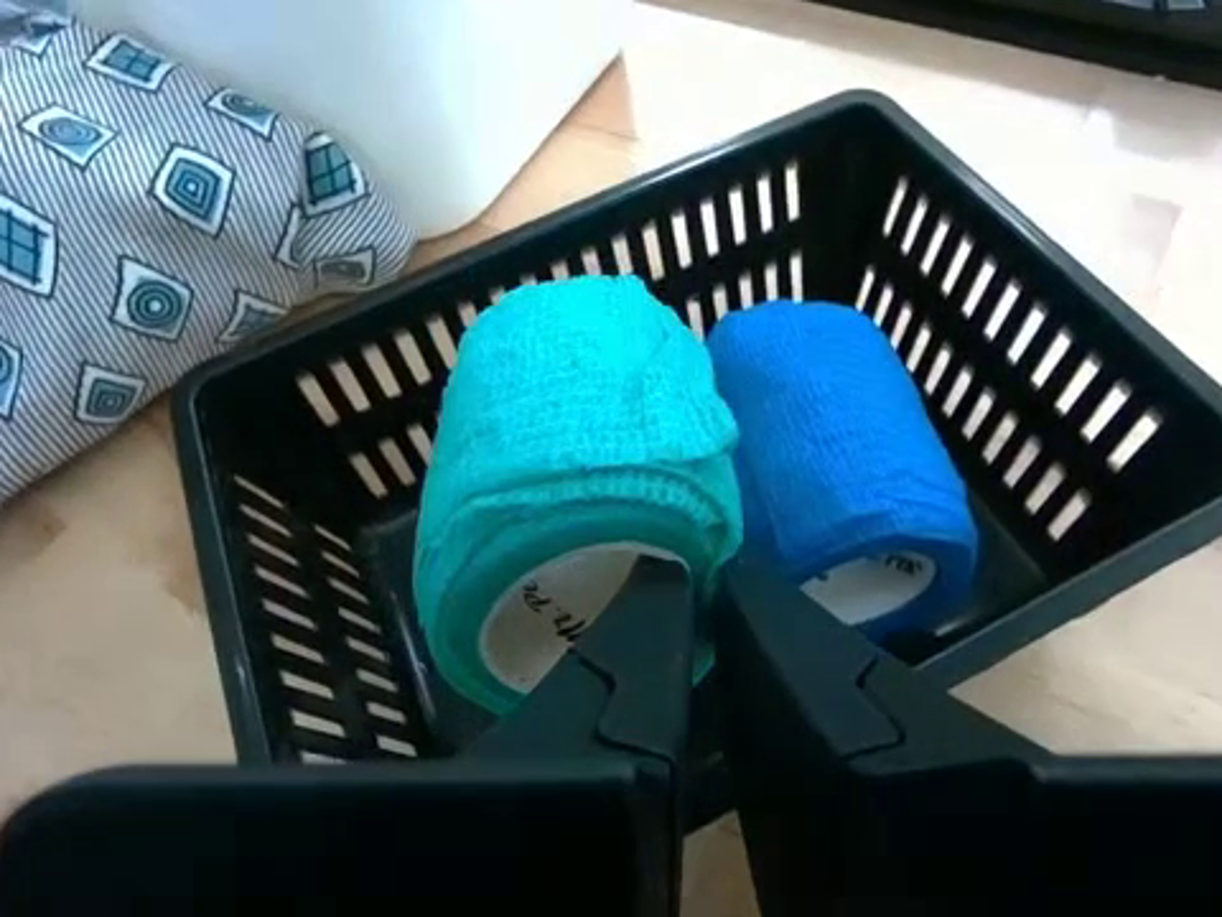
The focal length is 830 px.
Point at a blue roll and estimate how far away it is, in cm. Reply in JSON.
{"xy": [859, 518], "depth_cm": 13.8}
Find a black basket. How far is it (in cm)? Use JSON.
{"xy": [1118, 462], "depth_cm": 15.3}
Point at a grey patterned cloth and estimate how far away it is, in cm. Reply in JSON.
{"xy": [90, 215], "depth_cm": 18.2}
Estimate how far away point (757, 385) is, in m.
0.15
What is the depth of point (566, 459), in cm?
10.3
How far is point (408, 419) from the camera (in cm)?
17.9
